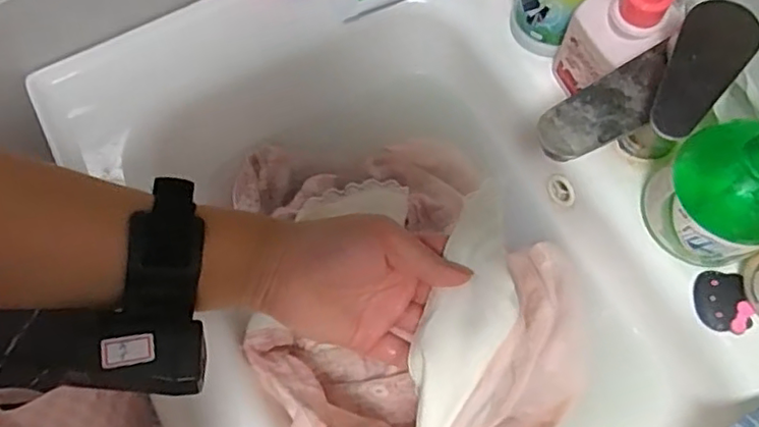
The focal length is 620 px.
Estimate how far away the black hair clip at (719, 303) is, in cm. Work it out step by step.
Edges: (722, 272), (722, 333)
Real size ~ 4.3 cm
Size in pixels = 333 - 272 = 61 px
Depth = focal length * real size / size in pixels = 620 * 4.3 / 61 = 43.7 cm
